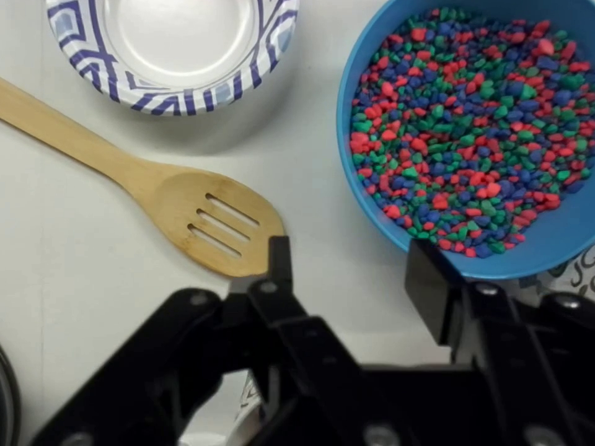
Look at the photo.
The scene depth at the spot at pixel (489, 387) is 87 millimetres.
Between the spot at pixel (261, 248) and the spot at pixel (188, 308), the one that lies farther from the camera is the spot at pixel (261, 248).
The estimated distance from the spot at pixel (400, 174) to the spot at pixel (526, 183) is 76 millimetres.
The camera is separated from the spot at pixel (154, 67) by 294 millimetres.
Measured from the camera, the spot at pixel (526, 183) is 289 millimetres away.
The camera is separated from the spot at pixel (187, 313) by 110 millimetres.
The spot at pixel (400, 174) lies at roughly 287 millimetres from the camera.
As the crow flies, the spot at pixel (188, 308) to the spot at pixel (261, 248) is 190 millimetres.
